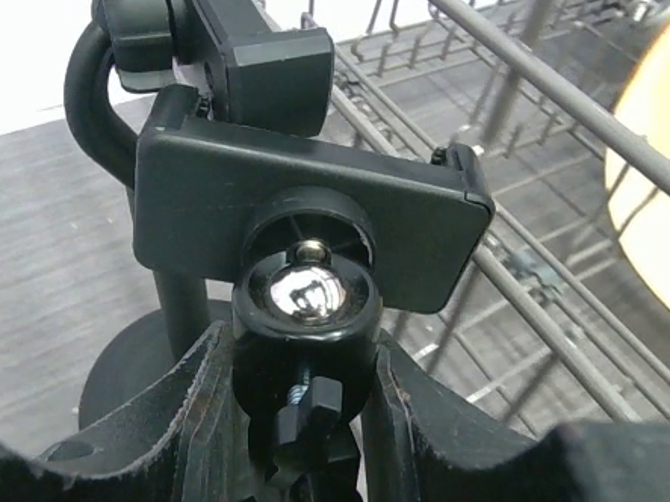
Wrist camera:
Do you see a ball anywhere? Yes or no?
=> yes
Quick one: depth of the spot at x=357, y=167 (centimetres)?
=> 11.1 centimetres
